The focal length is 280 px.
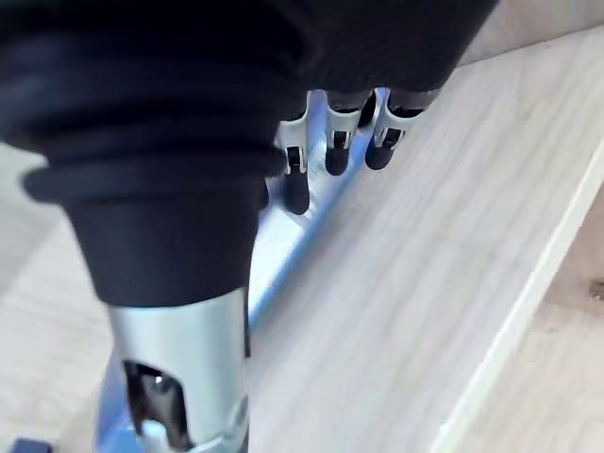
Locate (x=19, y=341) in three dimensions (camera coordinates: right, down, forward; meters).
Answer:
(-0.304, 0.115, 0.309)

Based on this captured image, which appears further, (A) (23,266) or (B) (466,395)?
(A) (23,266)

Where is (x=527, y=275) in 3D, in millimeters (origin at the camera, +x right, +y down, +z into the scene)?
(97, 16, 117)

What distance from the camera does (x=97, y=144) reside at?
46mm

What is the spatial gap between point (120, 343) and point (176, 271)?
2.3 cm

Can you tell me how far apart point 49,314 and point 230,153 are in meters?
0.383

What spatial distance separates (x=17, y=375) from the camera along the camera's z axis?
323mm

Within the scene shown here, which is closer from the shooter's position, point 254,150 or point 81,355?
point 254,150

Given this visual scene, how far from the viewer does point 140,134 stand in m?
0.046

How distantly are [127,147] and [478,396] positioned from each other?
0.144 metres

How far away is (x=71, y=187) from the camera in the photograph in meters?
0.048

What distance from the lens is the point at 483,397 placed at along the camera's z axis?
114 millimetres

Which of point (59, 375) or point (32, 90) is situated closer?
point (32, 90)

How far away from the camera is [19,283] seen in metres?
0.293

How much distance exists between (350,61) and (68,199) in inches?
2.50

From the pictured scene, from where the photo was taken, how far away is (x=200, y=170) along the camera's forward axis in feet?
0.160

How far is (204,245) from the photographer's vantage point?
2.13 inches

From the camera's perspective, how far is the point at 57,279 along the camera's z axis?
31.0 cm

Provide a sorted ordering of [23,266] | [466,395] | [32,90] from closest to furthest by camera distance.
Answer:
[32,90], [466,395], [23,266]

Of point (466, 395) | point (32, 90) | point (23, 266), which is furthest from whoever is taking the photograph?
point (23, 266)

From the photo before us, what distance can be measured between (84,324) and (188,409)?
361mm

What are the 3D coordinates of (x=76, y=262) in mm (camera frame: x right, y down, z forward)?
(-241, 28, 315)

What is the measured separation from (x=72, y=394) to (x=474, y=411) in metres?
0.457
